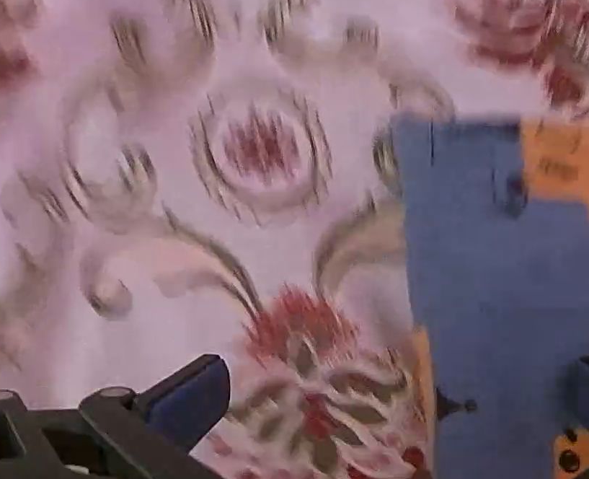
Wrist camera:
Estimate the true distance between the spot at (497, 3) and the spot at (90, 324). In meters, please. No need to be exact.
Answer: 0.27 m
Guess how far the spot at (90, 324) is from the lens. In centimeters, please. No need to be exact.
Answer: 20 cm
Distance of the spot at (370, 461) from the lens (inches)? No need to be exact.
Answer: 7 in
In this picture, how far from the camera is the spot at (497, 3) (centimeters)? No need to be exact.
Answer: 28 cm
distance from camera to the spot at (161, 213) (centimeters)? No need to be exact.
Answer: 22 cm
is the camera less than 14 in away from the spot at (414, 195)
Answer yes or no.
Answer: Yes
